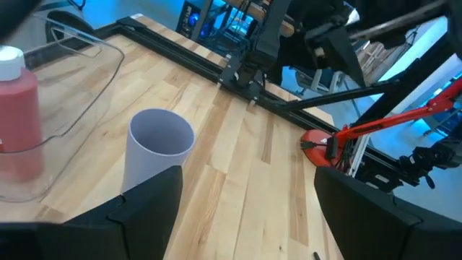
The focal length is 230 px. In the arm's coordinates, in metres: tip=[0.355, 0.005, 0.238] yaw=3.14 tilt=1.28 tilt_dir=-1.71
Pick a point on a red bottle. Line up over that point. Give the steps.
Red bottle: at (17, 123)
Where the gripper would land: below the image
Offset right in the image ≈ -0.184 m
Offset up in the image ≈ 0.112 m
Image right, in the arm's axes = (cos(yaw), sin(yaw)) = (cos(3.14), sin(3.14)) = (-1.000, 0.002)
Image up, in the arm's axes = (-sin(yaw), cos(yaw)) = (-0.002, -1.000)
Move = offset right * image right + offset up * image up = -0.184 * (-1.000, 0.002) + 0.112 * (-0.002, -1.000) = (0.184, -0.112) m
Goal = tip + move = (0.355, 0.005) + (0.184, -0.112) = (0.539, -0.107) m
Length of the move = sqrt(0.184^2 + (-0.112)^2) = 0.215 m
Lined up before the move (within 0.02 m)? 0.215 >= 0.02, so no
